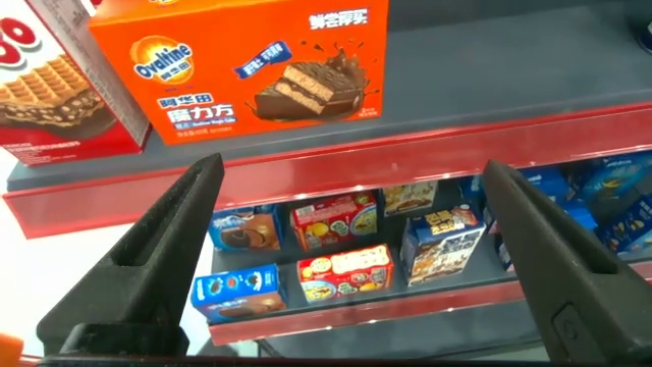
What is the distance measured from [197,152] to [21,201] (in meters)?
0.13

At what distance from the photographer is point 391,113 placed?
0.813ft

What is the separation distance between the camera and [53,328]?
64 millimetres

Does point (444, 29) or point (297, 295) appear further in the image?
point (297, 295)

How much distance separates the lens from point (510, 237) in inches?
4.19

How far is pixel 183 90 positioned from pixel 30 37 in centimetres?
7.5

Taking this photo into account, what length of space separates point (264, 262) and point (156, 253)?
0.52 meters

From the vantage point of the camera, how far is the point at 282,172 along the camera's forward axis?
23.8 cm

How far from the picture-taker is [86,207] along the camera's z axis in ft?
0.77

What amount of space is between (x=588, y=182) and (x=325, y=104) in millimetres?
539

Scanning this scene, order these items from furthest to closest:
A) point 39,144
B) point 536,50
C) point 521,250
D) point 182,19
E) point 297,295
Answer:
1. point 297,295
2. point 536,50
3. point 39,144
4. point 182,19
5. point 521,250

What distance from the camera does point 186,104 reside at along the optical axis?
0.21 meters

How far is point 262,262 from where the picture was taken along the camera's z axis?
58.0 cm

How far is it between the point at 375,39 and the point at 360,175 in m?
0.09

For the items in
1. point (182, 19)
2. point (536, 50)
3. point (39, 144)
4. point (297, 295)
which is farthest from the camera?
point (297, 295)

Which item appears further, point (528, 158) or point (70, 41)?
point (528, 158)

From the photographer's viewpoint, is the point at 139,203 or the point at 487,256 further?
the point at 487,256

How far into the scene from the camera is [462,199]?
621mm

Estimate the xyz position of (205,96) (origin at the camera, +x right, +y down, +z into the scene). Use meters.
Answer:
(-0.077, -0.058, 0.213)

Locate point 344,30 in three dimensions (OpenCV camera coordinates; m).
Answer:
(0.011, -0.089, 0.188)

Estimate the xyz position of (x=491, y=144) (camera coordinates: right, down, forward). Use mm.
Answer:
(122, -31, 244)

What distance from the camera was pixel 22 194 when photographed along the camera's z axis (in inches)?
8.97

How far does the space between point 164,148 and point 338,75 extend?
135mm
